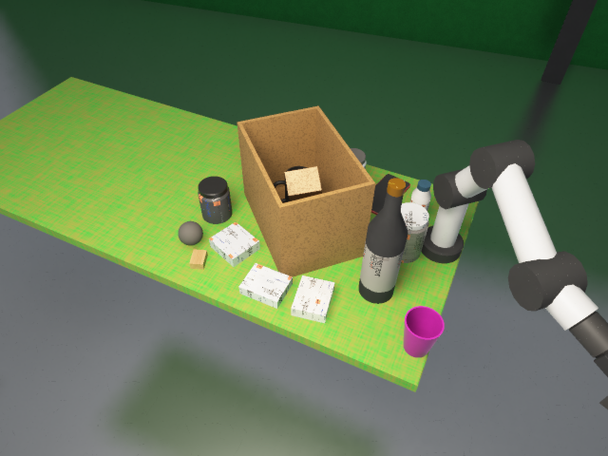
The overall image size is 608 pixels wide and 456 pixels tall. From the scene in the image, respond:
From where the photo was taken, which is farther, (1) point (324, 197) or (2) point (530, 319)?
(2) point (530, 319)

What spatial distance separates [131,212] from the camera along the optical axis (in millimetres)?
1192

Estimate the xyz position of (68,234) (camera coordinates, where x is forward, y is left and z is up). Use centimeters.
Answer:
(113.8, 56.0, -1.5)

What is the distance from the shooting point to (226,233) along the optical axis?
1.106 metres

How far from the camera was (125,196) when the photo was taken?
4.044ft

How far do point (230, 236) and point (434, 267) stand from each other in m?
0.471

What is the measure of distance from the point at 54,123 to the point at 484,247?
1894 millimetres

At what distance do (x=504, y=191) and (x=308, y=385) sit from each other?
1259 mm

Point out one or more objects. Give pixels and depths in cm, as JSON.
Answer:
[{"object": "block", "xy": [199, 259], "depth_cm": 106.5}, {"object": "cup", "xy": [422, 327], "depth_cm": 93.4}, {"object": "box", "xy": [313, 299], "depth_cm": 98.0}]

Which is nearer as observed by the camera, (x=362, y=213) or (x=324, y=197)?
(x=324, y=197)

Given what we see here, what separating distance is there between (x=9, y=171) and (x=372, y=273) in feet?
3.371

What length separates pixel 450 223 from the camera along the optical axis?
3.344ft

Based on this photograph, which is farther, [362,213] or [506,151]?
[362,213]

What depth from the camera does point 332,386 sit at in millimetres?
1813

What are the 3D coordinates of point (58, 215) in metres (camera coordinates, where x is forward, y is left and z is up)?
(1.182, 0.608, 0.032)

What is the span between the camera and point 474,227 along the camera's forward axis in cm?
240.6

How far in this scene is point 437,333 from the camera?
893 millimetres

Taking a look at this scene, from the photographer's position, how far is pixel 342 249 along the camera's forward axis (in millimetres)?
1052
